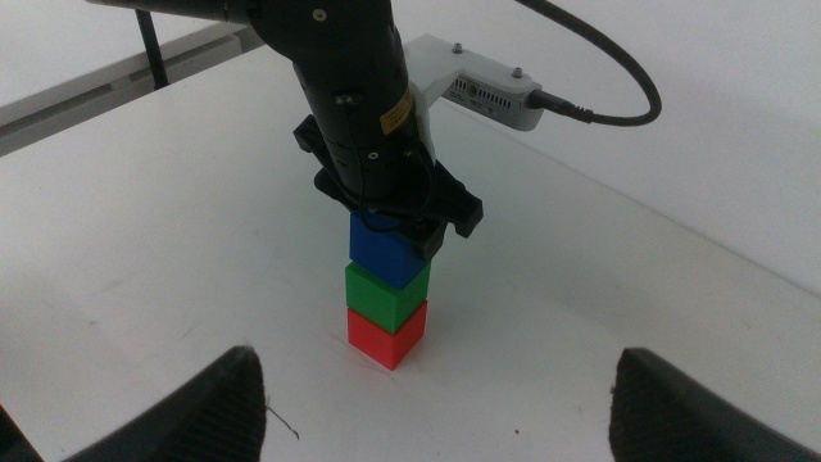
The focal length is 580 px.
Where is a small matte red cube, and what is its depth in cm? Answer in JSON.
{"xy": [386, 347], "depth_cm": 49.2}
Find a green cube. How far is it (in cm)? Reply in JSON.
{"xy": [386, 303], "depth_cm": 45.5}
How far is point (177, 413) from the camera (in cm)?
8.7
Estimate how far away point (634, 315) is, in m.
0.57
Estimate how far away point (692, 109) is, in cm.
59.6
